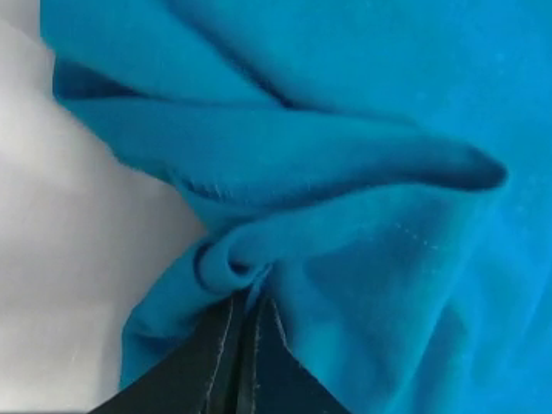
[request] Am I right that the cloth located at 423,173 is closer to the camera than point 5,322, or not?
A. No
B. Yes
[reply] A
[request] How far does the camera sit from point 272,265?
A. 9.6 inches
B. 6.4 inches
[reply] B
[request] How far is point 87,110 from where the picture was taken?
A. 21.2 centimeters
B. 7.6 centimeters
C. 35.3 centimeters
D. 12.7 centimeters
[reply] D
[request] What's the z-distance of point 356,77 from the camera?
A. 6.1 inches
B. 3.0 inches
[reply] A
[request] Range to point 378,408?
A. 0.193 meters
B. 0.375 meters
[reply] A
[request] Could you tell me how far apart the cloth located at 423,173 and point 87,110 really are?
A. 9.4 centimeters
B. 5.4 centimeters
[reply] A
